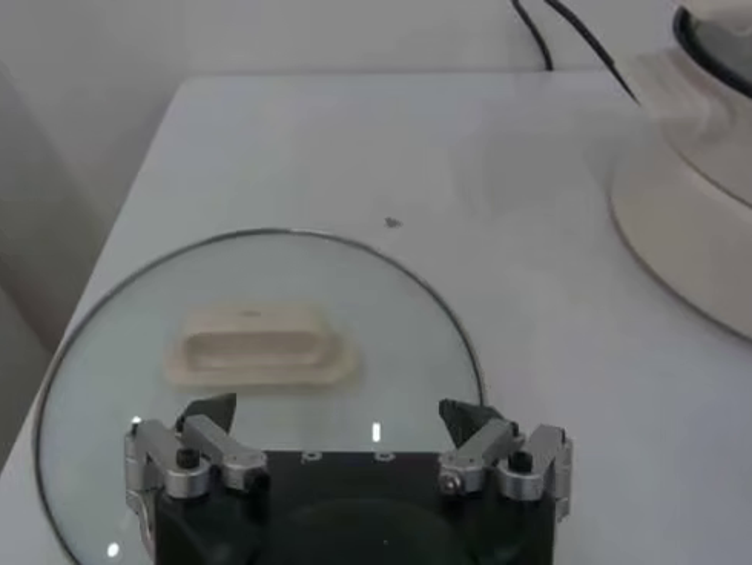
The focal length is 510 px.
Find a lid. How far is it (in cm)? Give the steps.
Location: (369, 412)
Opposite edges: (34, 455), (440, 301)
Size in the image = sqrt((440 - 34)**2 + (455 - 301)**2) = 434 px
Actual size ~ 28.3 cm
Depth = focal length * actual size / size in the image = 510 * 28.3 / 434 = 33.3 cm
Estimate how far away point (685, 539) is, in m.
0.265
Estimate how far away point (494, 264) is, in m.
0.405
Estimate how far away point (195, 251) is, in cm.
41.2
